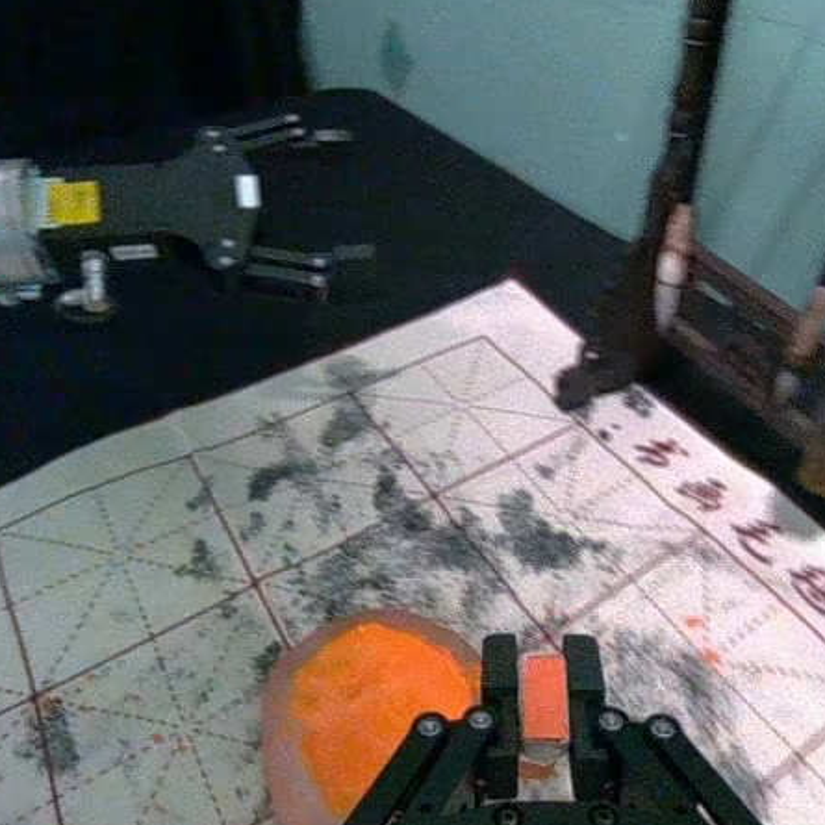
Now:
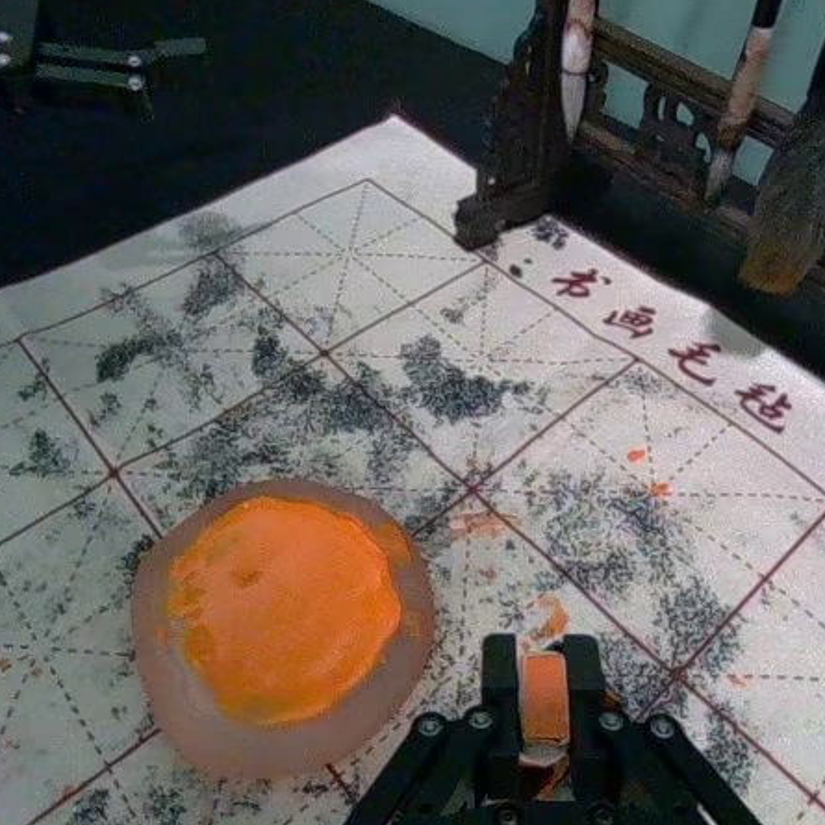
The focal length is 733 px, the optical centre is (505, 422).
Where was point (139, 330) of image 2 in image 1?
[284, 457]
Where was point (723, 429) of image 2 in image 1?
[775, 607]
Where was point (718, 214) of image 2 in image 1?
[784, 417]
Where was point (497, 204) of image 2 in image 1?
[594, 374]
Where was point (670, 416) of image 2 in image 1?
[727, 588]
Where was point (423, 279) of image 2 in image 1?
[524, 435]
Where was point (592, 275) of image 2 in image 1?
[671, 446]
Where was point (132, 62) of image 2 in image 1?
[317, 263]
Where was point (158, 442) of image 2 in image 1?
[292, 560]
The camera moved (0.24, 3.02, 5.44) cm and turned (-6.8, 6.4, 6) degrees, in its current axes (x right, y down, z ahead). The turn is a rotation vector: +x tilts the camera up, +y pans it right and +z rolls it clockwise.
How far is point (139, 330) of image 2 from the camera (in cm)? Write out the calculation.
Match in image 1: (284, 457)
Lens distortion: small
Corrected for the turn = (284, 457) rotated by (6.8, -6.4, -6) degrees = (192, 398)
Shift in y = 398 - 330 = 68 px
Pixels from centre = 398 - 422 = -24 px
Depth = (focal length * move down - pixels from centre * move ahead) / shift = (733 * 3.02 - (-24) * 5.44) / 68 = (2213.66 - (-130.56)) / 68 = 2344.22 / 68 = 34.5 cm
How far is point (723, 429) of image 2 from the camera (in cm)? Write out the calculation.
Match in image 1: (775, 607)
Lens distortion: small
Corrected for the turn = (775, 607) rotated by (6.8, -6.4, -6) degrees = (693, 489)
Shift in y = 489 - 429 = 60 px
Pixels from centre = 489 - 422 = 67 px
Depth = (focal length * move down - pixels from centre * move ahead) / shift = (733 * 3.02 - 67 * 5.44) / 60 = (2213.66 - 364.48) / 60 = 1849.18 / 60 = 30.8 cm
